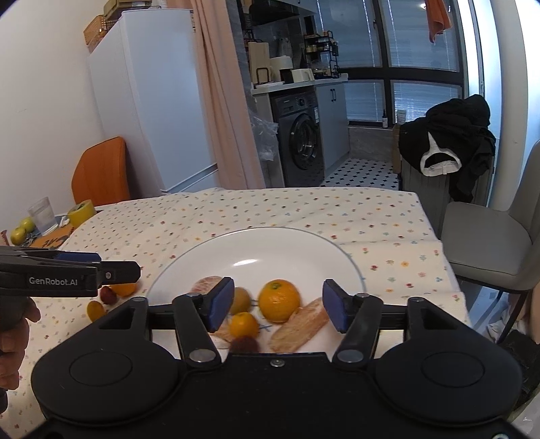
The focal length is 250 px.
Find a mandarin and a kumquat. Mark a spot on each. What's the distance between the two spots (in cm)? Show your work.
Mandarin: pixel (278, 301), depth ≈ 20.5 cm
Kumquat: pixel (244, 325), depth ≈ 19.8 cm
Gap in the image plane ≈ 3.5 cm
Depth gap = 20.5 − 19.8 = 0.7 cm
Straight-line distance = √(gap in the image plane² + depth gap²) = √(3.5² + 0.7²) = 3.6 cm
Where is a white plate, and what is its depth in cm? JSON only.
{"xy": [338, 257], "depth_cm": 23.9}
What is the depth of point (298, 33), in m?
2.15
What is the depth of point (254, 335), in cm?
19.9
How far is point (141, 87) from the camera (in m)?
0.81
